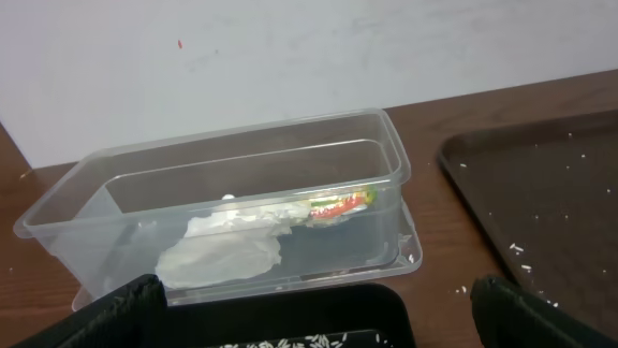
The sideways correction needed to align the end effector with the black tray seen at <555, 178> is two hundred fifty-five millimetres to the right.
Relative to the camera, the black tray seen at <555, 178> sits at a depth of three hundred seventy-one millimetres.
